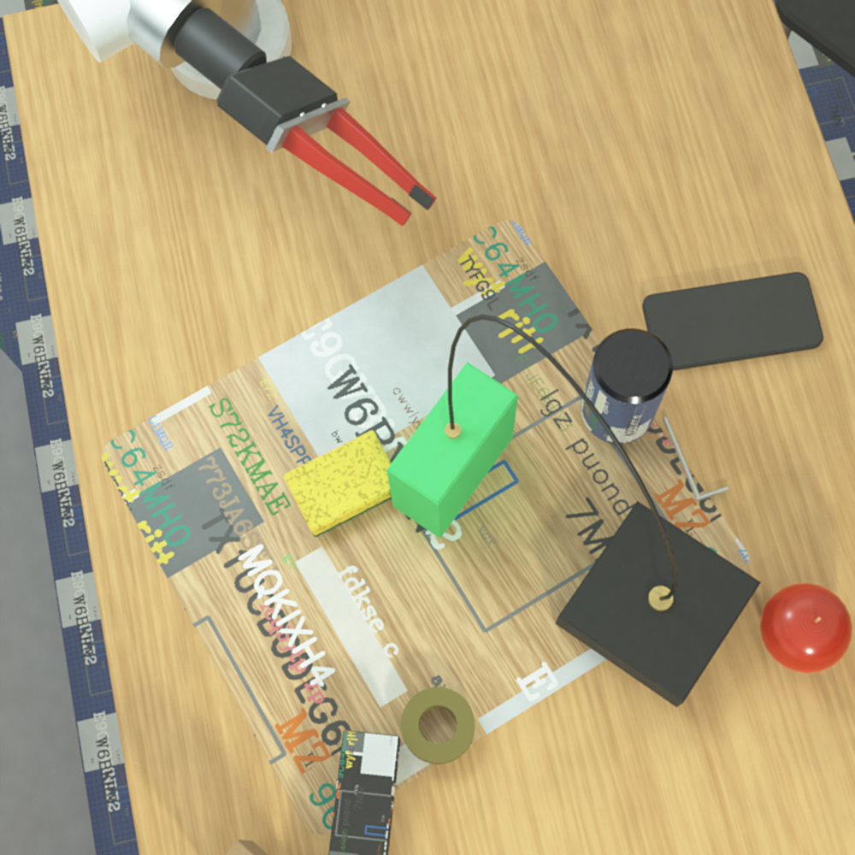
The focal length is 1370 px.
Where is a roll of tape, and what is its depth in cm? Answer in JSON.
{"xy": [436, 701], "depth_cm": 114.2}
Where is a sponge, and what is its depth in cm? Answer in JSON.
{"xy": [341, 483], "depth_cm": 119.3}
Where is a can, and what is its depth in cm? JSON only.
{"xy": [627, 384], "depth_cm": 111.4}
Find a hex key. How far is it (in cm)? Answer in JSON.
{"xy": [686, 468], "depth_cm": 121.4}
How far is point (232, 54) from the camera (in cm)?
104.7
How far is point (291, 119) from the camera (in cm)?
103.0
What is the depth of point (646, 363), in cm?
111.9
